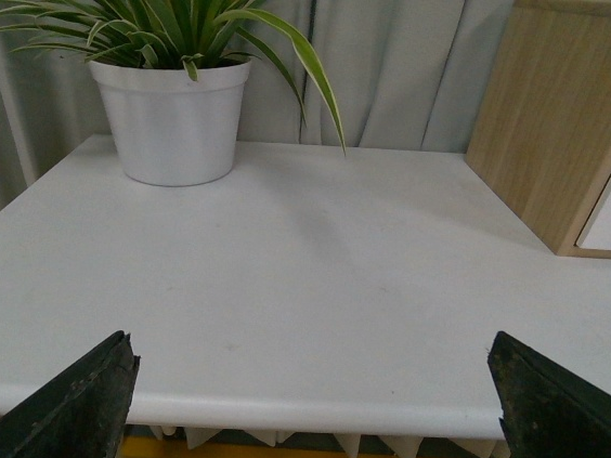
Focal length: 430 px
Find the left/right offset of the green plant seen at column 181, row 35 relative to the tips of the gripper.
0.089 m to the left
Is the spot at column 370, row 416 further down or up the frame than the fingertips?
down
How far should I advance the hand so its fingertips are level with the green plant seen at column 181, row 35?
0.381 m
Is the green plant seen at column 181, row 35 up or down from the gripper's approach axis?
up
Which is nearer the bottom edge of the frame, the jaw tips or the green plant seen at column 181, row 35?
the jaw tips
